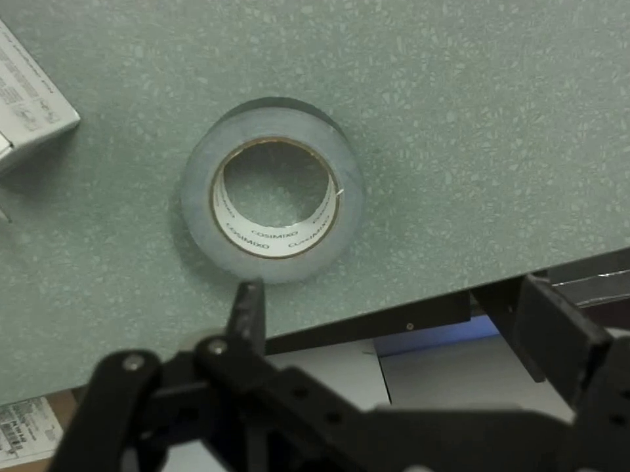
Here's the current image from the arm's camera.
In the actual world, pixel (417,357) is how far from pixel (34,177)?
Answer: In the real scene, pixel (417,357) and pixel (34,177) are separated by 0.707 m, point to point.
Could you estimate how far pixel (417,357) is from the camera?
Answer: Pixel (417,357) appears at a camera distance of 0.870 m.
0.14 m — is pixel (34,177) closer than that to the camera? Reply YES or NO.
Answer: NO
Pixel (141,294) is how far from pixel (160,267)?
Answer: Going straight from pixel (160,267) to pixel (141,294) covers 0.030 m.
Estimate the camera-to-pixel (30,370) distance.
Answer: The camera is separated from pixel (30,370) by 0.401 m.
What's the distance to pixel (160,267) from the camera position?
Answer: Pixel (160,267) sits 0.368 m from the camera.
